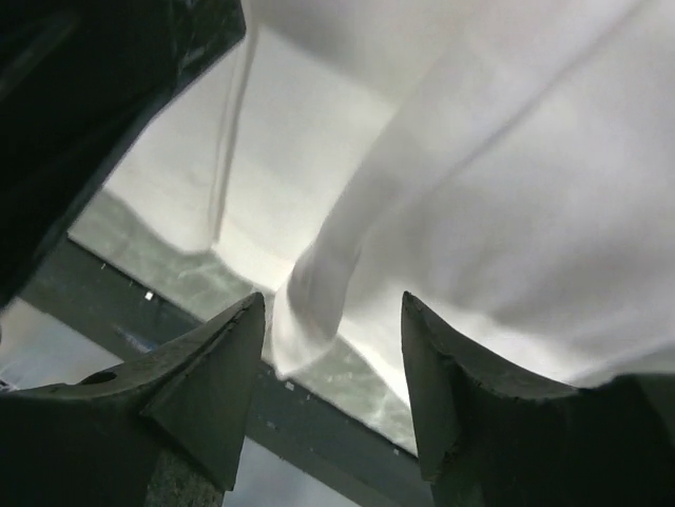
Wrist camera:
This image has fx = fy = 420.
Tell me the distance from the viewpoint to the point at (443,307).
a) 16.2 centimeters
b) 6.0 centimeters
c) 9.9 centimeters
a) 16.2 centimeters
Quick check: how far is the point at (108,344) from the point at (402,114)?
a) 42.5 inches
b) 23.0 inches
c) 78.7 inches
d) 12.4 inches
d) 12.4 inches
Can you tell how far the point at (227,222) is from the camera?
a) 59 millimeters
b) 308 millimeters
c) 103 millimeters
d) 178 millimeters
d) 178 millimeters
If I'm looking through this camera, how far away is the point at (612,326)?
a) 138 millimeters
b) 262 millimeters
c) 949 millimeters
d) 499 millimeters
a) 138 millimeters
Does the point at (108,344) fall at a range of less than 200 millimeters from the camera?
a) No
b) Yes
a) No
